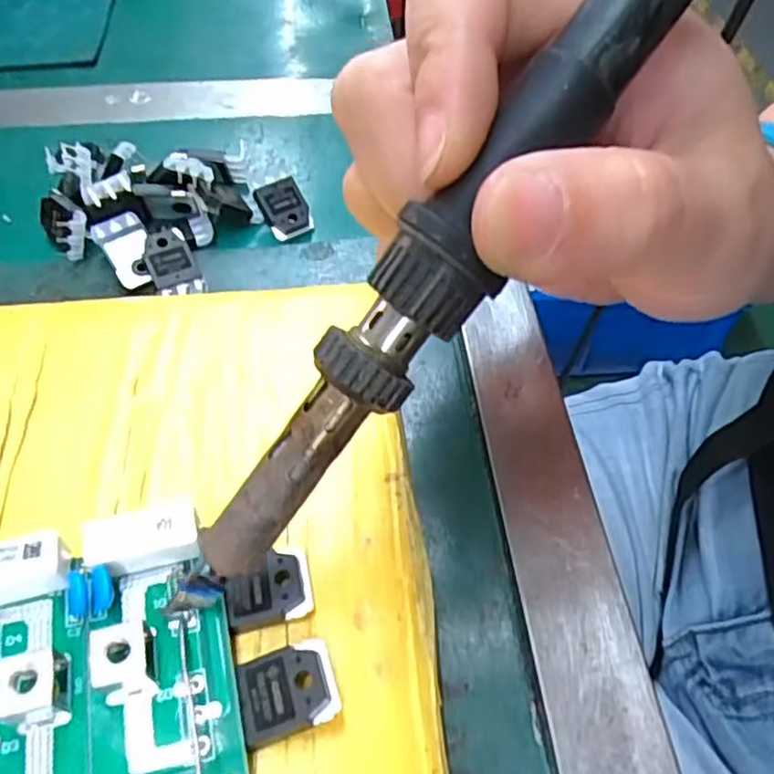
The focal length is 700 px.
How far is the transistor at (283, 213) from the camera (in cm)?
25.1
